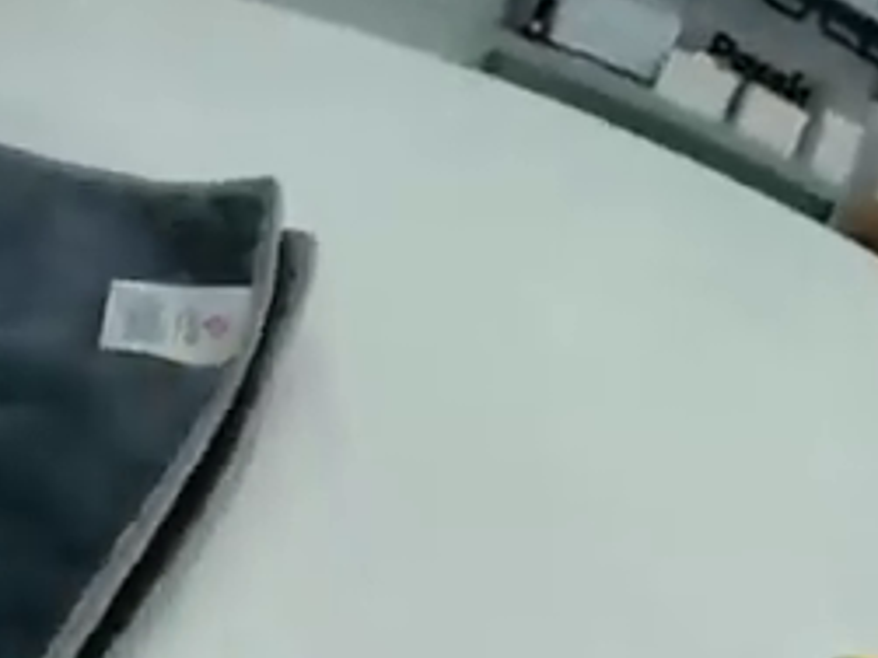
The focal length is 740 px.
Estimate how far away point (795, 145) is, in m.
2.124
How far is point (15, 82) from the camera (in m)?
0.474
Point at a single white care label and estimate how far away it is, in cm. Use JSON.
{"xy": [169, 316], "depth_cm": 25.4}
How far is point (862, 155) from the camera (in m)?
1.229
